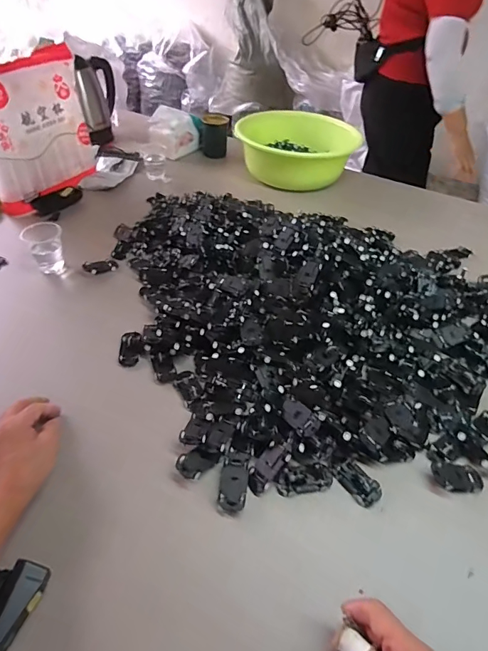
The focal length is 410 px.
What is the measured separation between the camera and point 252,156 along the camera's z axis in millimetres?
1037

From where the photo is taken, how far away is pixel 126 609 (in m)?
0.416

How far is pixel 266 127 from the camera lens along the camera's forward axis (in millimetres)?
1148

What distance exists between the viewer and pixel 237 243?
0.752m

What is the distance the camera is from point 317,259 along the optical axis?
0.665 meters

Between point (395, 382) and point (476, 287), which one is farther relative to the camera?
point (476, 287)

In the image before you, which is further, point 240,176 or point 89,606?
point 240,176

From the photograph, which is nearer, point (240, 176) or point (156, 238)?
point (156, 238)

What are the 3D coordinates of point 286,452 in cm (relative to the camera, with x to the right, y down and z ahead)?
(4.9, 14.6, 48.8)

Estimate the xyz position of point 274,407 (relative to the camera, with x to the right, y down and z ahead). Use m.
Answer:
(0.039, 0.102, 0.534)

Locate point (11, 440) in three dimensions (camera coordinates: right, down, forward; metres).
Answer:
(-0.253, 0.123, 0.446)

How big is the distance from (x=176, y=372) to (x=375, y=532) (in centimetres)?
31.5

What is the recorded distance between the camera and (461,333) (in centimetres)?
67.0

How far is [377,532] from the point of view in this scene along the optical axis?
1.547 ft

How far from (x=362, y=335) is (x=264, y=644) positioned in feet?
1.217

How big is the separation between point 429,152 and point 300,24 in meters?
1.484

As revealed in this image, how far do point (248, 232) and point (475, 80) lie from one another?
2158 millimetres

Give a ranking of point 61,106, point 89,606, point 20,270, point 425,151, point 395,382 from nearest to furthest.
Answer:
point 89,606 → point 395,382 → point 20,270 → point 61,106 → point 425,151

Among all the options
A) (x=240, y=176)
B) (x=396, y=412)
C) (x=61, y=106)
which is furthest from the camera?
(x=240, y=176)

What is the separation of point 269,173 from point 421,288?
512mm

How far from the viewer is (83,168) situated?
3.293 feet

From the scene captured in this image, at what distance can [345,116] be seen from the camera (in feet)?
7.149

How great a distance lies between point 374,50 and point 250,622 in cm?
160.6
